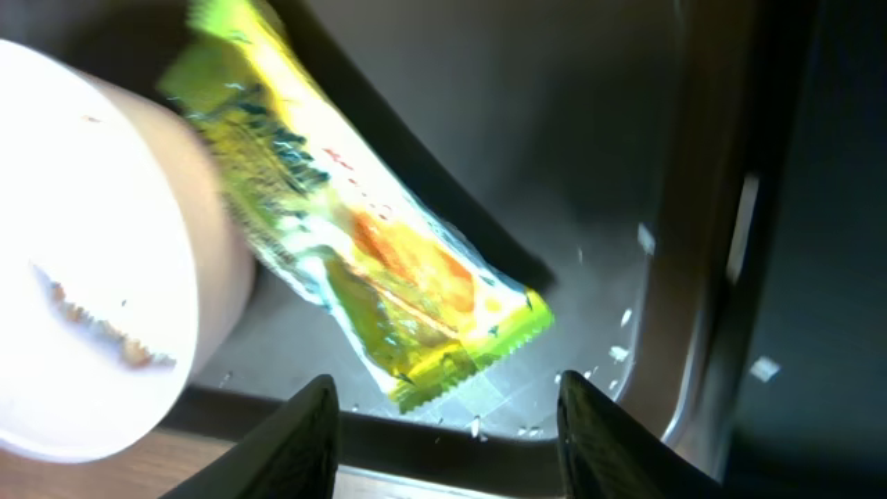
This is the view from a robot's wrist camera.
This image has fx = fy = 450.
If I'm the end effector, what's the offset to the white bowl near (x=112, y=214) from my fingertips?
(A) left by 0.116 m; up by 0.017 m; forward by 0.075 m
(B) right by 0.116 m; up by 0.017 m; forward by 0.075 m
(A) left by 0.116 m; up by 0.017 m; forward by 0.075 m
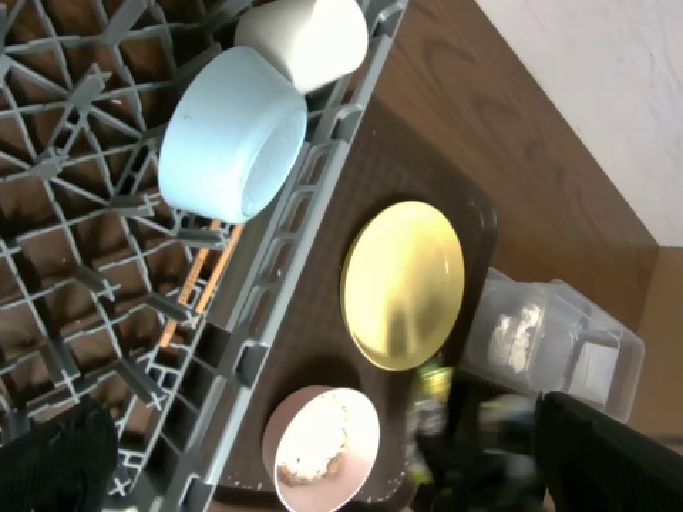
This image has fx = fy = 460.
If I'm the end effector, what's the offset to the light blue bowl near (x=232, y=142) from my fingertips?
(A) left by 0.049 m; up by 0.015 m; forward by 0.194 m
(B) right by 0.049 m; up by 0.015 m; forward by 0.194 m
(A) left by 0.049 m; up by 0.015 m; forward by 0.194 m
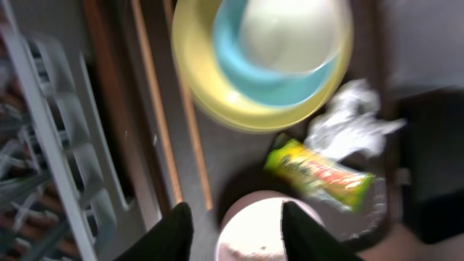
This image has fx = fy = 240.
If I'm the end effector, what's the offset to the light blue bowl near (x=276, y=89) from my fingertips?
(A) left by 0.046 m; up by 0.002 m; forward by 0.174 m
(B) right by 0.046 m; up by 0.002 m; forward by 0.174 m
(B) right by 0.046 m; up by 0.002 m; forward by 0.174 m
